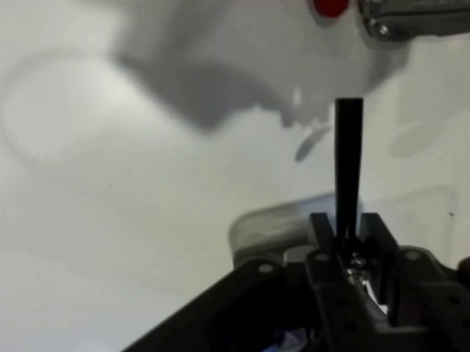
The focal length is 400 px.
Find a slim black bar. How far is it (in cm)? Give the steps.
Location: (348, 162)
Edges: (347, 240), (349, 98)
Apparent size = √((349 - 347)² + (240 - 98)²) = 142 px
Physical size ≈ 5.6 cm
Distance = focal length × physical size / apparent size = 400 × 5.6 / 142 = 15.8 cm
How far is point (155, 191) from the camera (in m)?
0.27
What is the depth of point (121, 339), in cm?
31.9
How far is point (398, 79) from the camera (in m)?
0.27
